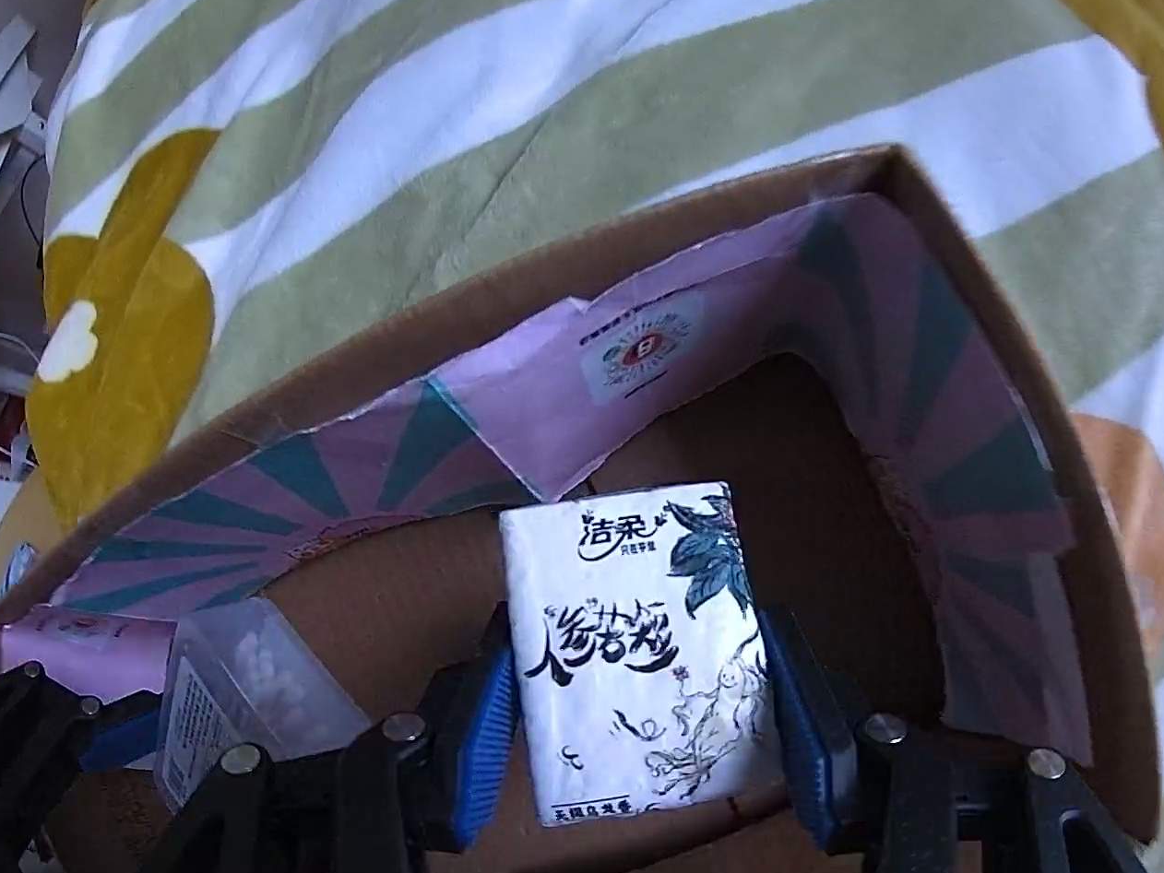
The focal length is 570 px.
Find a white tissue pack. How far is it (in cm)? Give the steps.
Pixel: (638, 659)
Edges: (514, 670), (761, 635)
Size in pixels = √((761 − 514)² + (670 − 635)²) = 249 px
Real size ≈ 4.6 cm
Distance from the camera = focal length × real size / size in pixels = 570 × 4.6 / 249 = 10.5 cm
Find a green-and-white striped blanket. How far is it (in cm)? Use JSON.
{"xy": [545, 123], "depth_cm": 19.3}
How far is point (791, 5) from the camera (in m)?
0.18
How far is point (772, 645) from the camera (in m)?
0.10
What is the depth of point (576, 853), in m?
0.17
